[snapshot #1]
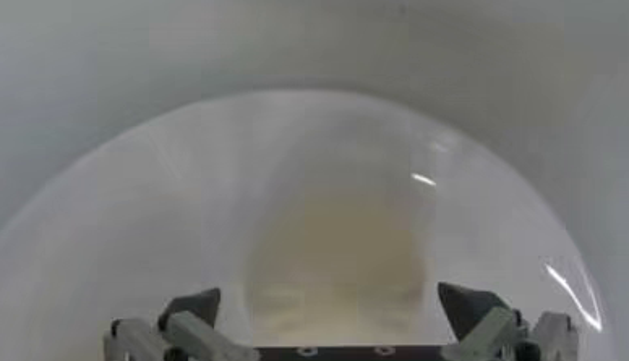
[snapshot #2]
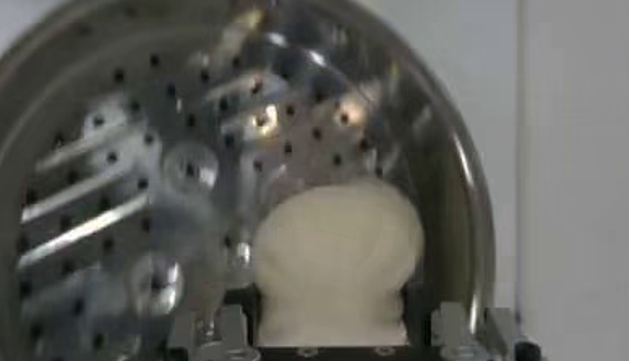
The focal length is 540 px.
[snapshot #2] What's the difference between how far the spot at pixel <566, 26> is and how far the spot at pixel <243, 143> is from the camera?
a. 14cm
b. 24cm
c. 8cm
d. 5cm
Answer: b
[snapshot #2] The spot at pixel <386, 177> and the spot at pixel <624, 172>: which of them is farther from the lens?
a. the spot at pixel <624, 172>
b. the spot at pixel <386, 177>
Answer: a
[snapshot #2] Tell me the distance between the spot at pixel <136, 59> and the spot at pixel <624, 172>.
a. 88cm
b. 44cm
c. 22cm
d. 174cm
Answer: b
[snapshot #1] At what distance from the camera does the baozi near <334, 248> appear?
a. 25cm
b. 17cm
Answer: a
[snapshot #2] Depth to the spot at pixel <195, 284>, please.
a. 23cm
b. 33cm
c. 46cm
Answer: b
